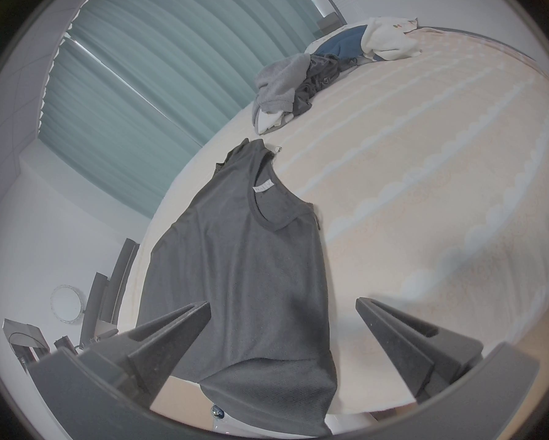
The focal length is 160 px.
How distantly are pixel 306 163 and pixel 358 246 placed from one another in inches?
5.77

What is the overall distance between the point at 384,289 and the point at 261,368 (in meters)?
0.122

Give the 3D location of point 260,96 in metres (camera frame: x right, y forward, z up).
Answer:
(-0.034, 0.322, 0.294)

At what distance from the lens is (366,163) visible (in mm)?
156

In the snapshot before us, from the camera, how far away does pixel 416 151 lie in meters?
0.121

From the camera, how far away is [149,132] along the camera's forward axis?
4.292ft

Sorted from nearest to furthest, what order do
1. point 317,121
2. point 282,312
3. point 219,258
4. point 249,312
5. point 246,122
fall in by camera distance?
point 282,312
point 249,312
point 219,258
point 317,121
point 246,122

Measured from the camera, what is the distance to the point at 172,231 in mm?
465

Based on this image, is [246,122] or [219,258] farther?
[246,122]

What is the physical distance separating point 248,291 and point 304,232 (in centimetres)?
9.0

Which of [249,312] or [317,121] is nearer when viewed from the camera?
[249,312]

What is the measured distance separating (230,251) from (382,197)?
7.88 inches

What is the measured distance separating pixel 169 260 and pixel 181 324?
1.264 ft

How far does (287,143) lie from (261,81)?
0.221 metres

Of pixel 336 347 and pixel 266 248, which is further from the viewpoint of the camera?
pixel 266 248

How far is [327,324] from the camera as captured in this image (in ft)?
0.342

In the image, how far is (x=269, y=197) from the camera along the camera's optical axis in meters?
0.232

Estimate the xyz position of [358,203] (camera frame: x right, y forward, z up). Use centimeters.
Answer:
(8.0, 14.1, 1.6)

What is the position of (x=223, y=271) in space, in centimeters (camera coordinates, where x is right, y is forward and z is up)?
(-7.3, 21.2, -7.3)

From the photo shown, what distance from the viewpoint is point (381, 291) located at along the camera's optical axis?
0.093 meters

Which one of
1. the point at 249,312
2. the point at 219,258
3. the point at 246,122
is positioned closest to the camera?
the point at 249,312

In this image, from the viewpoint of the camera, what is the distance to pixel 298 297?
0.129m

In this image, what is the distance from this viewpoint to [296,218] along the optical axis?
0.176m
